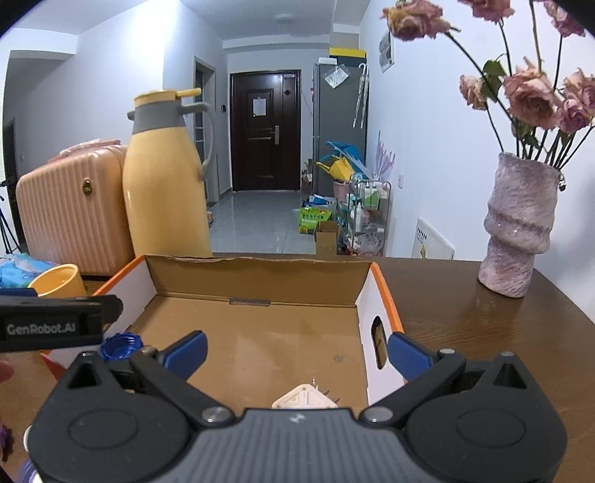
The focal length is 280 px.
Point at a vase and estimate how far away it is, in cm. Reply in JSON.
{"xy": [521, 205], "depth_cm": 32.2}
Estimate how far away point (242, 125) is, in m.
4.136
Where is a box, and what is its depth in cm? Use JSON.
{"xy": [327, 230], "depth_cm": 212.9}
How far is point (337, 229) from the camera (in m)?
2.175
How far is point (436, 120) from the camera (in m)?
1.070
